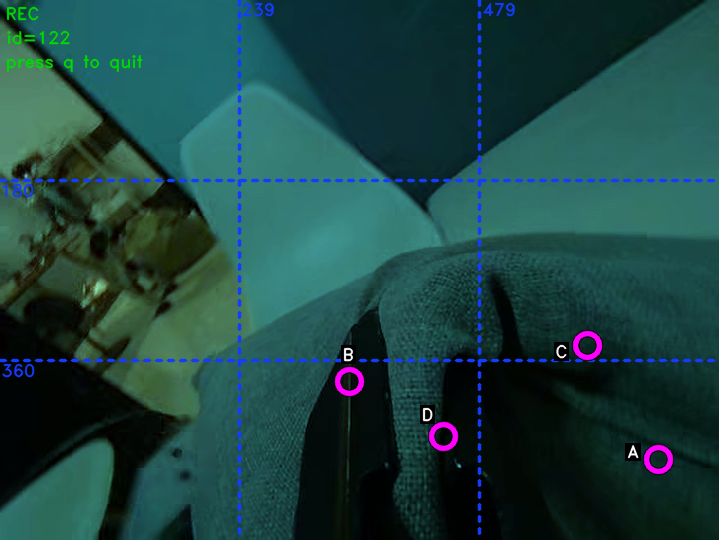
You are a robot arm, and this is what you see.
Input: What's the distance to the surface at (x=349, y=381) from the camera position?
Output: 3.1 inches
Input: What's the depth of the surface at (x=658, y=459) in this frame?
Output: 3.4 inches
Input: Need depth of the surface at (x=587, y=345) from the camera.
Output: 3.2 inches
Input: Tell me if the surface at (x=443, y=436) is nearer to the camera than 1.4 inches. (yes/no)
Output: No
